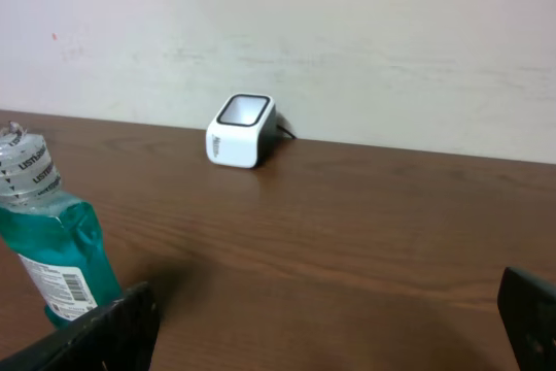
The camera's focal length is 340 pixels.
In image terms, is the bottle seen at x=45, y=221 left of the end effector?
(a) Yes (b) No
a
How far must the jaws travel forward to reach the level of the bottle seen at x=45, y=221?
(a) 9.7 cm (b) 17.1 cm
a
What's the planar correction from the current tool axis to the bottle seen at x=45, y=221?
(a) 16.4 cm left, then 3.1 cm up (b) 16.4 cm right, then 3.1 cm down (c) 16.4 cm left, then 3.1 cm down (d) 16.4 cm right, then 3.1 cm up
c
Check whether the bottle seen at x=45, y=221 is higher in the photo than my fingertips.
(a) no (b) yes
b
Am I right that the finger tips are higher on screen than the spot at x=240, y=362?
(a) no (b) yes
b
